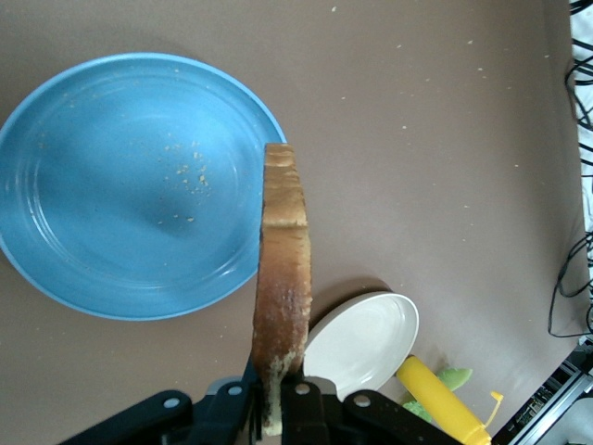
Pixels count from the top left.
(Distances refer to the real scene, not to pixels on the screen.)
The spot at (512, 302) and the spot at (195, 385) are 25 inches apart.
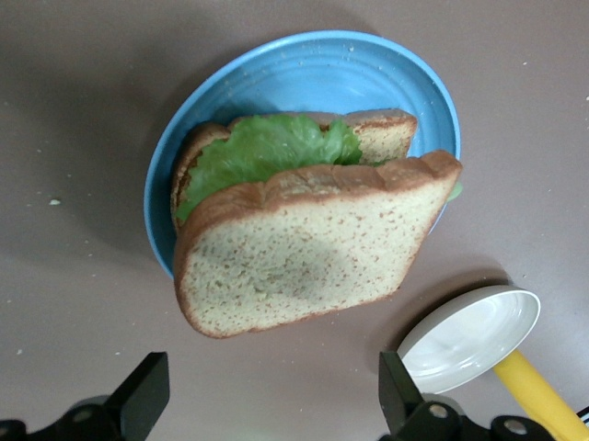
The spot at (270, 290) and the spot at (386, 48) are 5 inches apart.
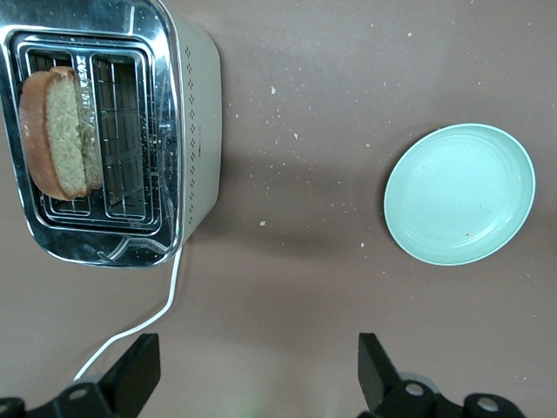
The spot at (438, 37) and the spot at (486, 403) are 17 inches apart.
